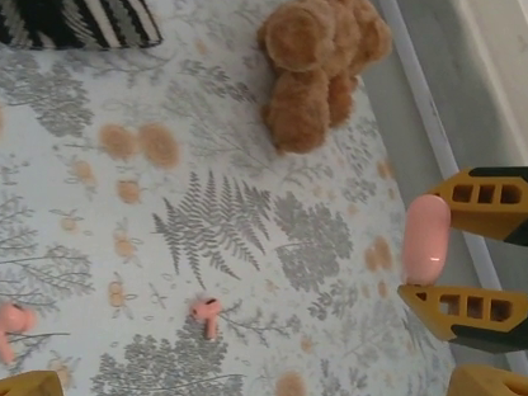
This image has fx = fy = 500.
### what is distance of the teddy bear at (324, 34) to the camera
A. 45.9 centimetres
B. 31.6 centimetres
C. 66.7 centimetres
A

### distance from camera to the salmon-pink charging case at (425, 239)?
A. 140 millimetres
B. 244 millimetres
B

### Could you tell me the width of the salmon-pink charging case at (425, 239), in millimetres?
22 millimetres.

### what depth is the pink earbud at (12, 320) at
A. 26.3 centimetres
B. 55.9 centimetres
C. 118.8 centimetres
A

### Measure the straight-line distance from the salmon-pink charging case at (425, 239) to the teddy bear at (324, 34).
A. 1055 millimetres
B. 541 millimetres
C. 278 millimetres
C

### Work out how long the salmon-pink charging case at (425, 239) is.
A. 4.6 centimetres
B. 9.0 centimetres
A

